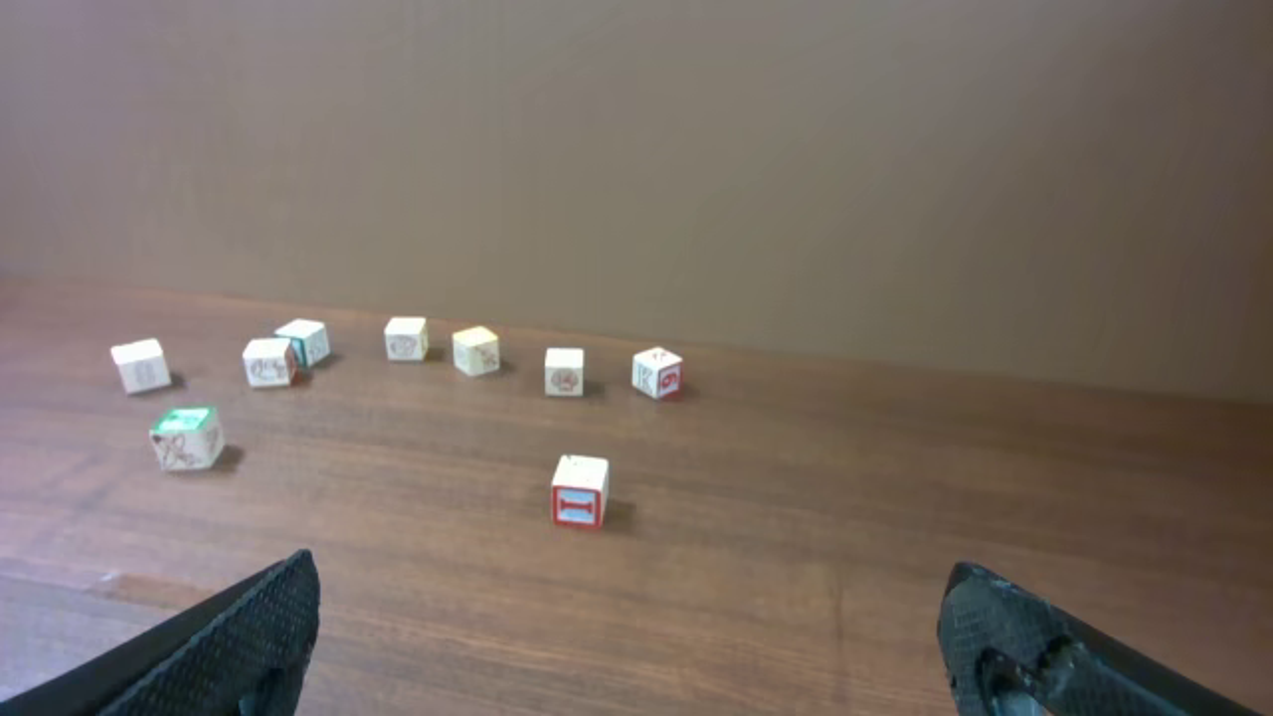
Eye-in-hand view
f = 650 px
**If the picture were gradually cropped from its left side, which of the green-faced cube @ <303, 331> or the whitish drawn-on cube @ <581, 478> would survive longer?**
the whitish drawn-on cube

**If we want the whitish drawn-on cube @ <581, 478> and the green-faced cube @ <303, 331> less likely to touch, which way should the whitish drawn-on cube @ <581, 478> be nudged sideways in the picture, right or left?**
right

